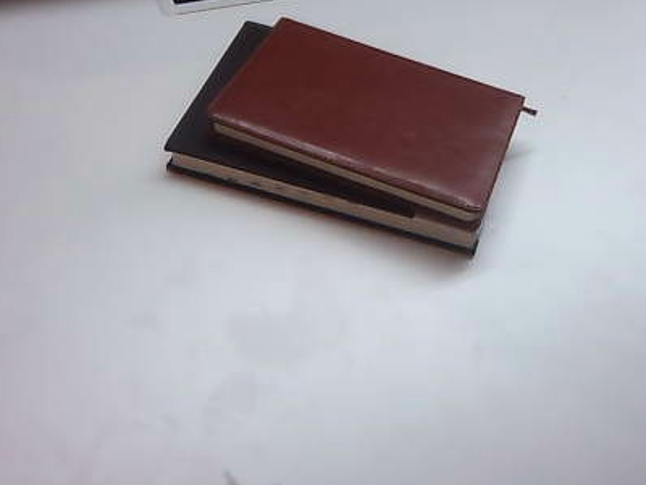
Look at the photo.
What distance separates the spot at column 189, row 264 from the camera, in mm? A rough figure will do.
In camera coordinates, the spot at column 189, row 264 has a depth of 519 millimetres.
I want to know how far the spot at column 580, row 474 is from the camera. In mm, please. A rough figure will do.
The distance between the camera and the spot at column 580, row 474 comes out to 443 millimetres.
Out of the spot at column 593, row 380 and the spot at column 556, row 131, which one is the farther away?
From the camera's viewpoint, the farther of the spot at column 593, row 380 and the spot at column 556, row 131 is the spot at column 556, row 131.
